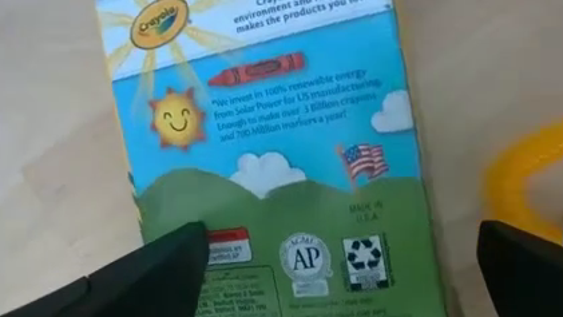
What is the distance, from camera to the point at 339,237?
0.103 m

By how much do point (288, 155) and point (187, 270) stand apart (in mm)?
35

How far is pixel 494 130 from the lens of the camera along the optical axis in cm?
12.5

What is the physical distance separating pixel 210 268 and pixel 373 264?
0.135ft

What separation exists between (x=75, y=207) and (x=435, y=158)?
12.0 cm

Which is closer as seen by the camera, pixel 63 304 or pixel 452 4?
pixel 63 304

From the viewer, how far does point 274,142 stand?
105 millimetres

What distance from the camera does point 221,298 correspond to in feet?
0.364

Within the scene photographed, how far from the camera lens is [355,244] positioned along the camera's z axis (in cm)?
10.3

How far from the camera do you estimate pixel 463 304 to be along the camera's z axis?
13.0 cm

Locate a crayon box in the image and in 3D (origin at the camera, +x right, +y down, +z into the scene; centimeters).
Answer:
[277,133], at (-0.1, -0.6, 10.5)

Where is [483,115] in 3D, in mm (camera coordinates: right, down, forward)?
(60, -13, 125)

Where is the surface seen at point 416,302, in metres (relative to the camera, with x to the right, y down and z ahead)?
(0.032, 0.034, 0.101)

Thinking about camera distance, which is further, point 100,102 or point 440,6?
point 100,102

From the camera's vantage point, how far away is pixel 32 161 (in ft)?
0.504

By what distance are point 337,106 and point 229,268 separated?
0.048 meters

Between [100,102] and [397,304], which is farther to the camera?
[100,102]

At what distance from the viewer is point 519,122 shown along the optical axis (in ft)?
0.404
